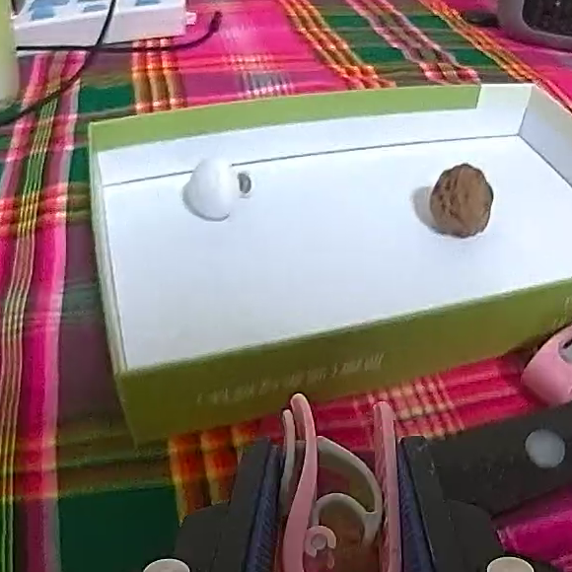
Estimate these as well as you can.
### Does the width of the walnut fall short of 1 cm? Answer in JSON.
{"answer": false}

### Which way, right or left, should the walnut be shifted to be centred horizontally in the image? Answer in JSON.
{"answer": "left"}

